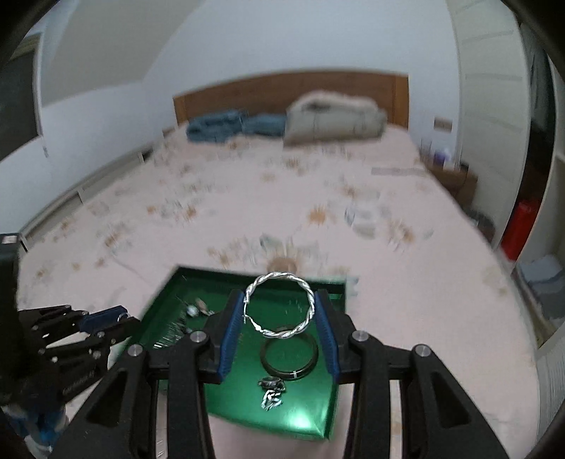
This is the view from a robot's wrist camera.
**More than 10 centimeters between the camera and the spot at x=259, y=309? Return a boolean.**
True

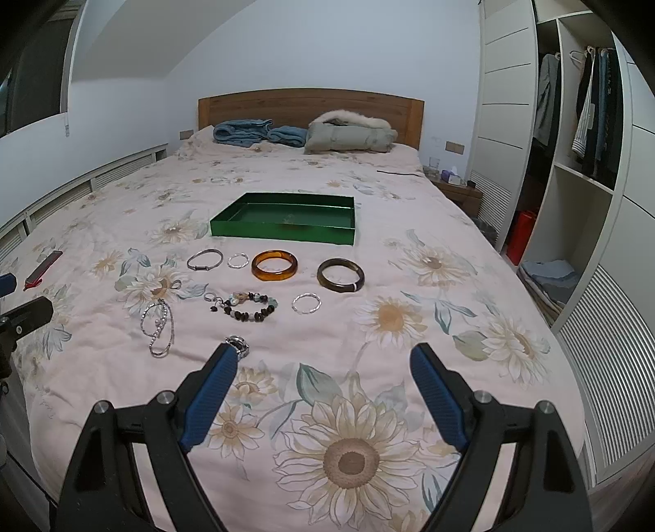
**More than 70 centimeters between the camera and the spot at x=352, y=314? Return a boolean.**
False

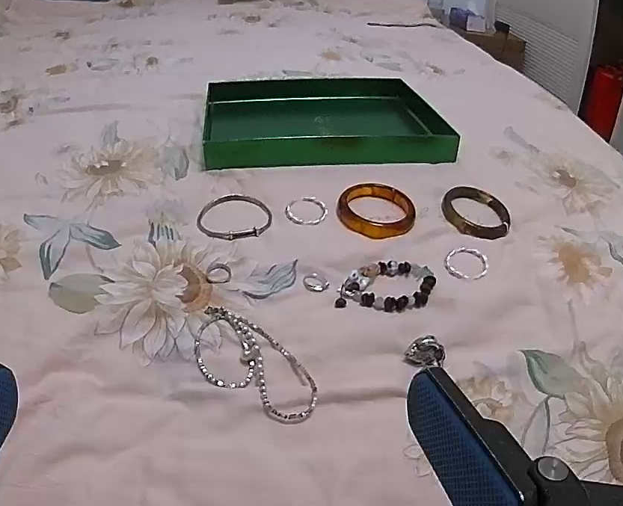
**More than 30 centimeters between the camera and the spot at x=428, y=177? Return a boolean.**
True

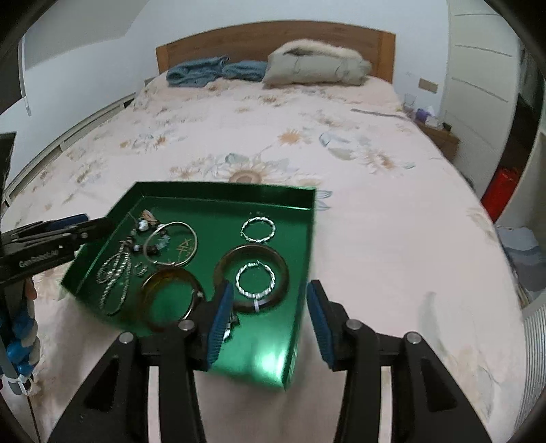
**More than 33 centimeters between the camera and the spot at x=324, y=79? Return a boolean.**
True

